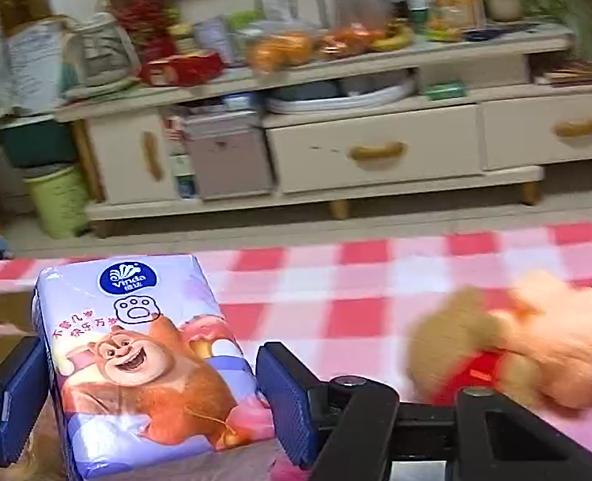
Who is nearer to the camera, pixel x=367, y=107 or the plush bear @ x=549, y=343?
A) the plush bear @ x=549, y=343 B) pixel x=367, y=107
A) the plush bear @ x=549, y=343
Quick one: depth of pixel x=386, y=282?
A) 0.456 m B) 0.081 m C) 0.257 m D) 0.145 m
A) 0.456 m
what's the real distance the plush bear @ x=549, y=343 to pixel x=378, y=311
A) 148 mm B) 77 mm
A) 148 mm
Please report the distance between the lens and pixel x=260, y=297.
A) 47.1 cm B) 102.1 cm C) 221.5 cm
A) 47.1 cm
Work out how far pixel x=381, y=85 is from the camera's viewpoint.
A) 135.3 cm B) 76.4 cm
A) 135.3 cm
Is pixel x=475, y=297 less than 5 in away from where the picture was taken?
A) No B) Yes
A) No
